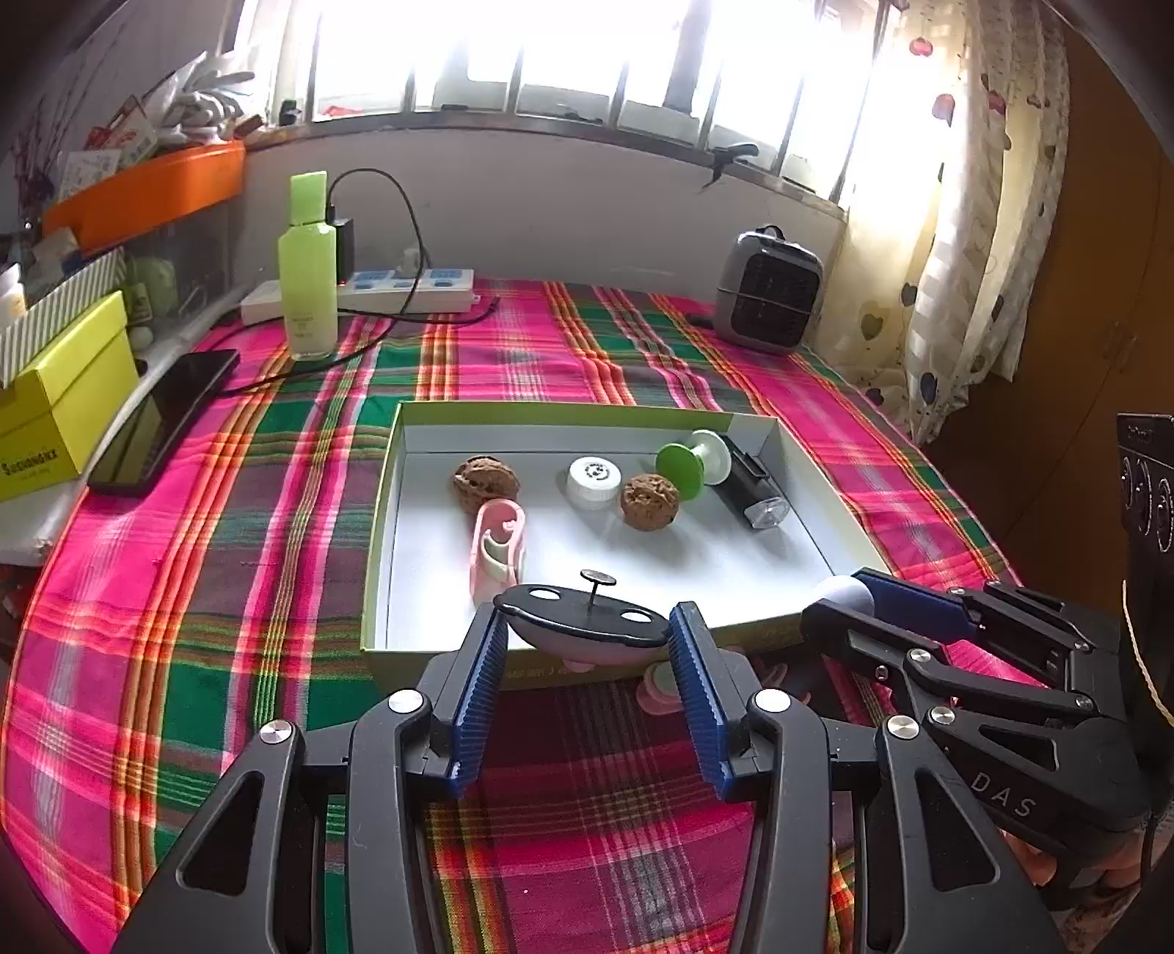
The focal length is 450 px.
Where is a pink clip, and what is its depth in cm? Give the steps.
Pixel: (495, 558)
Endpoints: (471, 550), (523, 554)
Span in pixels = √((523 - 471)² + (554 - 550)²) = 52 px
Actual span ≈ 2.2 cm
Distance = focal length × actual span / span in pixels = 450 × 2.2 / 52 = 19.0 cm
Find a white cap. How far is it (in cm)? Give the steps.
Pixel: (593, 478)
Endpoints: (567, 480), (619, 486)
Span in pixels = √((619 - 567)² + (486 - 480)²) = 52 px
Actual span ≈ 2.6 cm
Distance = focal length × actual span / span in pixels = 450 × 2.6 / 52 = 22.5 cm
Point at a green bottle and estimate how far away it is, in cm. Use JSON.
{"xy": [307, 273], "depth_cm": 26.1}
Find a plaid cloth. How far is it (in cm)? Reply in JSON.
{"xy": [580, 856], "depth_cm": 11.9}
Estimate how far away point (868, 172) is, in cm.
50.2
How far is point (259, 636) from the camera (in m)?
0.150
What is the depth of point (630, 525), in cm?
23.5
